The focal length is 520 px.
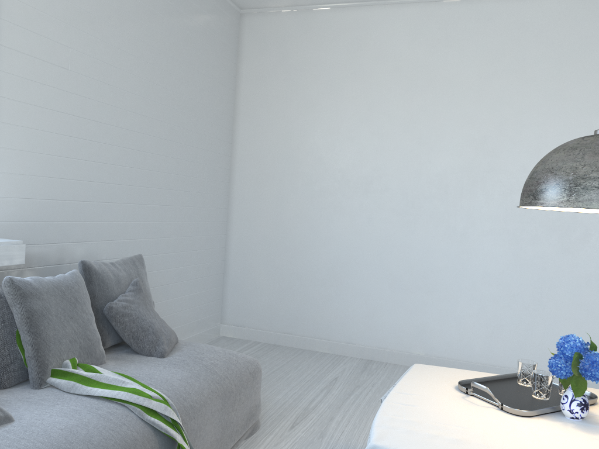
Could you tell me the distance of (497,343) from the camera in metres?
5.01

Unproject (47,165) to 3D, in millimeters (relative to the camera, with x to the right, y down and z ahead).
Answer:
(-1662, -454, 3423)

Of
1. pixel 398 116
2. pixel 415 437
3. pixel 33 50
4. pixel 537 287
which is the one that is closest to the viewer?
pixel 415 437

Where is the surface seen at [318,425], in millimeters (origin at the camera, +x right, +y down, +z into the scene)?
(134, 1352, 3660)

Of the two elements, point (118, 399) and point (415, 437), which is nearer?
point (415, 437)

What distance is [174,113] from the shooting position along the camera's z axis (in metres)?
4.75

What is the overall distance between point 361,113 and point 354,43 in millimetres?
736

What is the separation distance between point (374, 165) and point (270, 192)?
3.88ft

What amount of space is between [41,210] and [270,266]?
109 inches

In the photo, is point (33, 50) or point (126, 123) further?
point (126, 123)

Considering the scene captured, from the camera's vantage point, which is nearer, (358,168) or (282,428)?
(282,428)

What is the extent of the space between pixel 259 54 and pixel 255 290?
8.62 feet

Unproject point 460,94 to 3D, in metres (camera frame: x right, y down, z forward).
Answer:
(1.57, -1.36, 5.06)

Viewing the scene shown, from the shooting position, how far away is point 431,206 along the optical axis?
5175 millimetres

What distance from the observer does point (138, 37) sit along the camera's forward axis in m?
4.19

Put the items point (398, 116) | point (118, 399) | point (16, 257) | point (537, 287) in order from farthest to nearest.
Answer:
1. point (398, 116)
2. point (537, 287)
3. point (16, 257)
4. point (118, 399)

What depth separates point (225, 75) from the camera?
5612 mm

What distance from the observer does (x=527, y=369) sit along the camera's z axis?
2539mm

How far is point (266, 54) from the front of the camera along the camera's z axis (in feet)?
18.8

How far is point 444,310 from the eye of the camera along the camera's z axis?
5.16 meters

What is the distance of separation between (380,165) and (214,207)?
1.83 meters

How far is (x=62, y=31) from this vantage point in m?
3.44

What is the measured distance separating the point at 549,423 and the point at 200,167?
13.2ft
